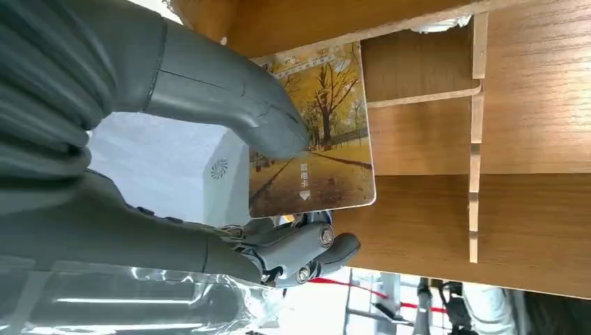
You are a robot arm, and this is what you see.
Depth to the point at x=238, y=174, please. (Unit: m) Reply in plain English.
The point at x=238, y=174 has a depth from the camera of 1.188 m.
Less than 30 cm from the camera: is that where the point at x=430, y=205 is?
yes
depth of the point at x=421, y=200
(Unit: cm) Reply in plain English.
Relative to the camera, the point at x=421, y=200 sits at a depth of 19.2 cm.
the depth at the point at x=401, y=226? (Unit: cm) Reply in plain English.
From the lens, the point at x=401, y=226 is about 19.0 cm away.
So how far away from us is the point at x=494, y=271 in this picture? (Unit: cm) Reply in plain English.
The distance from the camera to the point at x=494, y=271 is 15.7 cm.
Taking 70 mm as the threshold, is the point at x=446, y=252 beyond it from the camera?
yes
